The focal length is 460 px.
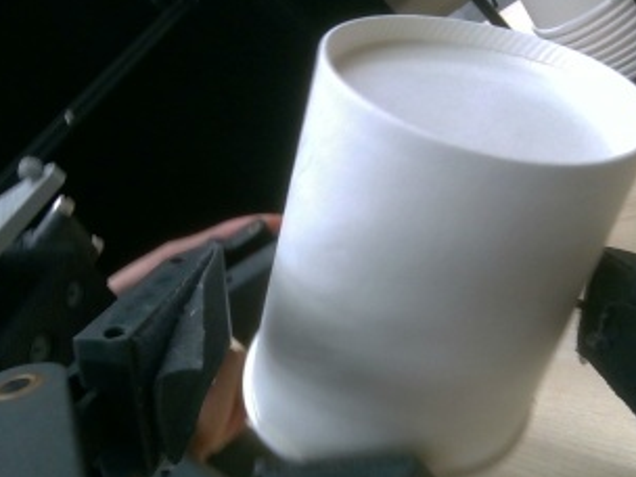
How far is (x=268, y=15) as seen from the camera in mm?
1465

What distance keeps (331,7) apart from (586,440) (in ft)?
4.717

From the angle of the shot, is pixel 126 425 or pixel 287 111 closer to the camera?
pixel 126 425

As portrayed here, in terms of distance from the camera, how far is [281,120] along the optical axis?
151.7 centimetres

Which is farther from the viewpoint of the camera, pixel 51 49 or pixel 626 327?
pixel 51 49

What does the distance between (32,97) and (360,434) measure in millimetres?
1433

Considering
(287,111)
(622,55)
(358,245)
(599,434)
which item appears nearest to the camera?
(358,245)

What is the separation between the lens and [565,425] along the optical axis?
166mm

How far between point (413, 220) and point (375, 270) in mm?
12

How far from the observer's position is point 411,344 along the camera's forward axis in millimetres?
85

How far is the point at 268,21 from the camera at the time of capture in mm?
1476

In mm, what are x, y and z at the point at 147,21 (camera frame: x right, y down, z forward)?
(-486, -623, 1349)

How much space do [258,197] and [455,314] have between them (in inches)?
56.61

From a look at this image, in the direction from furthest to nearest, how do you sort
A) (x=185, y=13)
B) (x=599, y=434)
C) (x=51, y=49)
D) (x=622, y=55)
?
1. (x=185, y=13)
2. (x=51, y=49)
3. (x=622, y=55)
4. (x=599, y=434)

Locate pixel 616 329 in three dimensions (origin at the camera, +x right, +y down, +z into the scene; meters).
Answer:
(0.054, 0.017, 0.078)

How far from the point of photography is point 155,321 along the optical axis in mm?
68

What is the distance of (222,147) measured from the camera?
1.447 meters

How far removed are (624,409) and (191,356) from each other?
158mm

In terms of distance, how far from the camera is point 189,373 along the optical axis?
0.231ft

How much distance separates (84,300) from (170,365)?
0.097 metres

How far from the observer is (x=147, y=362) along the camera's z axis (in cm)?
6.5

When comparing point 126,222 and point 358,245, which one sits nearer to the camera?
point 358,245

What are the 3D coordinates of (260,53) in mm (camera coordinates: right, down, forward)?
(-181, -595, 1477)
